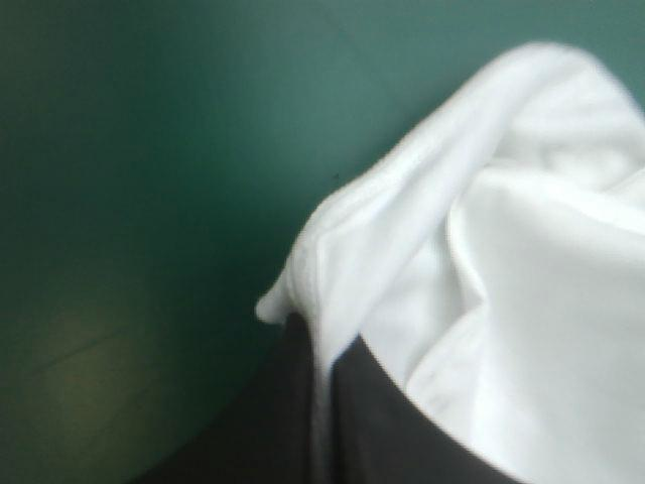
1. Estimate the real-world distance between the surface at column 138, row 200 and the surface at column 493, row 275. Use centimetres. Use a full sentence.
The Euclidean distance from the surface at column 138, row 200 to the surface at column 493, row 275 measures 13.6 cm.
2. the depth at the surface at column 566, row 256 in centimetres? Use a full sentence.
The surface at column 566, row 256 has a depth from the camera of 18.2 cm.
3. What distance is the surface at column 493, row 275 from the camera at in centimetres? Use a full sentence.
From the lens, the surface at column 493, row 275 is about 18.8 cm away.
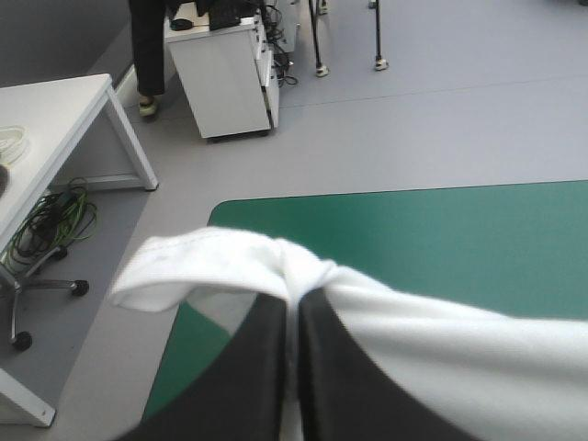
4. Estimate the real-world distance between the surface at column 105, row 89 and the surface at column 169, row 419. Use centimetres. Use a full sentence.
The Euclidean distance from the surface at column 105, row 89 to the surface at column 169, row 419 measures 213.7 cm.
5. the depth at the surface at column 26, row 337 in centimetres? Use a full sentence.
The surface at column 26, row 337 has a depth from the camera of 177.7 cm.
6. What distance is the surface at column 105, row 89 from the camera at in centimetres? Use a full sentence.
From the lens, the surface at column 105, row 89 is about 198.6 cm away.
